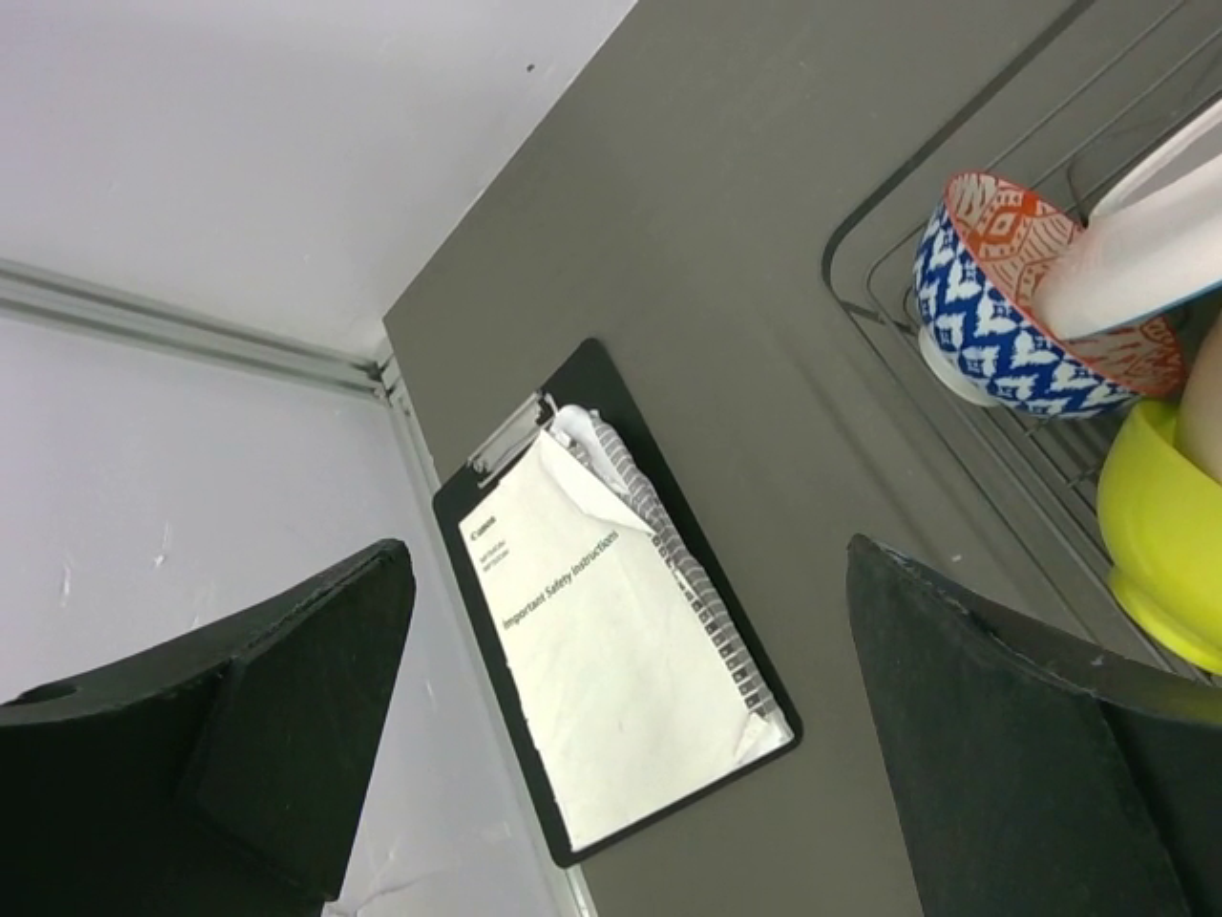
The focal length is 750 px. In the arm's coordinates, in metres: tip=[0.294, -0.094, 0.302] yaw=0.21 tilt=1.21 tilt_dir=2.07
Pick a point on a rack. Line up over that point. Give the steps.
Rack: pixel (1117, 71)
Going straight down, the gripper lands at: (987, 608)
Gap right in the picture ≈ 0.091 m
Gap up in the picture ≈ 0.256 m
Picture right, in the arm's axes = (cos(yaw), sin(yaw)) = (cos(0.21), sin(0.21)) = (0.978, 0.208)
Picture up, in the arm's axes = (-sin(yaw), cos(yaw)) = (-0.208, 0.978)
Move = gap right × picture right + gap up × picture up = 0.091 × (0.978, 0.208) + 0.256 × (-0.208, 0.978) = (0.036, 0.269) m
Goal = tip + move = (0.294, -0.094) + (0.036, 0.269) = (0.330, 0.175) m
Distance to move = √(0.036² + 0.269²) = 0.271 m
Lined up before the move (within 0.02 m)? 0.271 ≥ 0.02, so no
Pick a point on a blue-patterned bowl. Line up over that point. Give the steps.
Blue-patterned bowl: pixel (995, 237)
Going straight down, the gripper lands at: (987, 608)
Gap right in the picture ≈ 0.036 m
Gap up in the picture ≈ 0.163 m
Picture right, in the arm's axes = (cos(yaw), sin(yaw)) = (cos(0.21), sin(0.21)) = (0.978, 0.208)
Picture up, in the arm's axes = (-sin(yaw), cos(yaw)) = (-0.208, 0.978)
Move = gap right × picture right + gap up × picture up = 0.036 × (0.978, 0.208) + 0.163 × (-0.208, 0.978) = (0.001, 0.167) m
Goal = tip + move = (0.294, -0.094) + (0.001, 0.167) = (0.295, 0.073) m
Distance to move = √(0.001² + 0.167²) = 0.167 m
Lined up before the move (within 0.02 m)? 0.167 ≥ 0.02, so no
